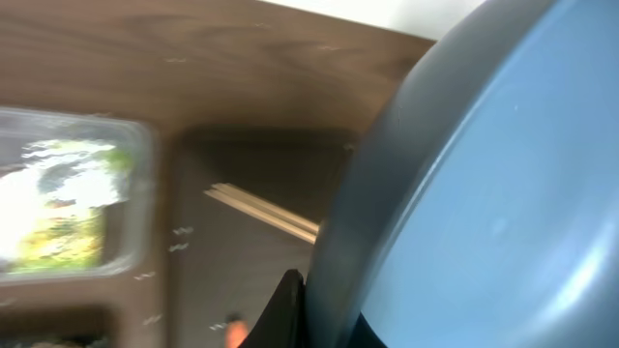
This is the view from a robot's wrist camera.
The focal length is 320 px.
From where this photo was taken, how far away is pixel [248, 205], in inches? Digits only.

15.3

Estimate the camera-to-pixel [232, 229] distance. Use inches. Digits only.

14.6

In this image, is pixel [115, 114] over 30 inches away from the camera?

no

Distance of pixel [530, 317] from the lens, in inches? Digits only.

6.1

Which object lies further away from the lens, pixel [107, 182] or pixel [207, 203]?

pixel [207, 203]

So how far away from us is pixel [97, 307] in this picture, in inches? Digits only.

11.9

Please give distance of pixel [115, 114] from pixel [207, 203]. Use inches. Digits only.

6.1

